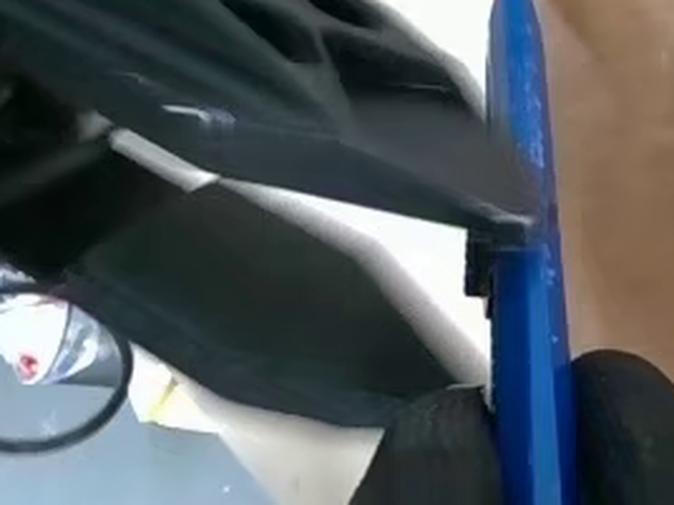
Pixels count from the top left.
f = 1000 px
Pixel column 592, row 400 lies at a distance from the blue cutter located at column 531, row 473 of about 1.0 centimetres.
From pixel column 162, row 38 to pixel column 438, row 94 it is 2.6 centimetres.
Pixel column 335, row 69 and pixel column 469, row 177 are 1.6 centimetres apart.
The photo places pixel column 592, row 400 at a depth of 7.8 centimetres.
